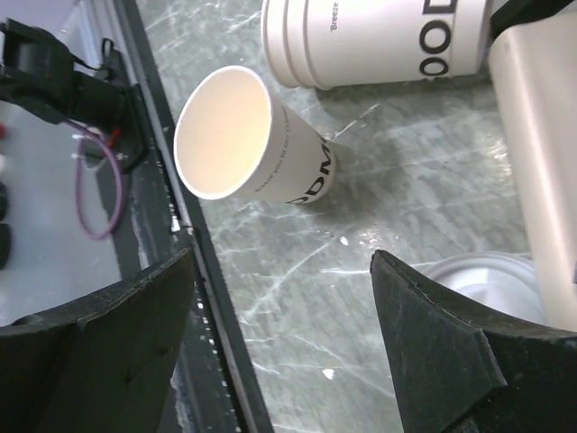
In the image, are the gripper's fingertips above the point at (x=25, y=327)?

yes

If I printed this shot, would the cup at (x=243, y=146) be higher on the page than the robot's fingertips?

yes

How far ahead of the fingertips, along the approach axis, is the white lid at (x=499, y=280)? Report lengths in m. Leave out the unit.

0.022

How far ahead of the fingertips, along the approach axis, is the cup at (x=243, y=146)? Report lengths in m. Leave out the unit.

0.114

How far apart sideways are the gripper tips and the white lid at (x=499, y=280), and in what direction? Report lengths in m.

right: 0.125

